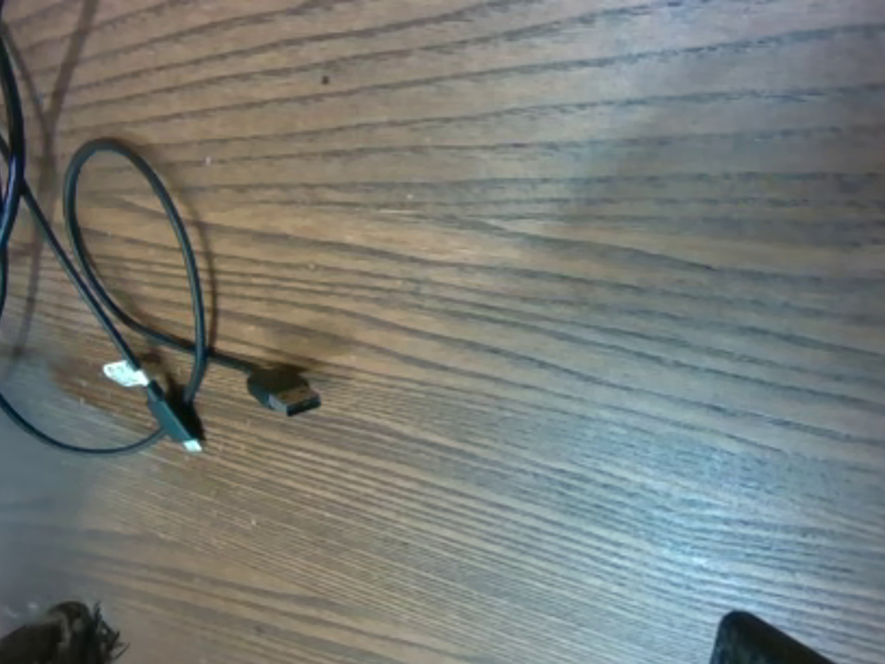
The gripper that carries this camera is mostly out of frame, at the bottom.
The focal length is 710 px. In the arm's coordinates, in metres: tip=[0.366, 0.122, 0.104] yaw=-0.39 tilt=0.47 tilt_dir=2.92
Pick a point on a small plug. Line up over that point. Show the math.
Small plug: at (278, 387)
Going straight down, the gripper lands at: (616, 336)
Offset right in the image ≈ -0.101 m
Offset up in the image ≈ -0.033 m
Image right, in the arm's axes = (cos(yaw), sin(yaw)) = (cos(-0.39), sin(-0.39)) = (0.925, -0.380)
Image up, in the arm's axes = (-sin(yaw), cos(yaw)) = (0.380, 0.925)
Move = offset right * image right + offset up * image up = -0.101 * (0.925, -0.380) + (-0.033) * (0.380, 0.925) = (-0.106, 0.008) m
Target = tip + move = (0.366, 0.122) + (-0.106, 0.008) = (0.260, 0.130) m
Length of the move = sqrt((-0.106)^2 + 0.008^2) = 0.106 m
Lined up to begin with (within 0.02 m)? 0.106 >= 0.02, so no
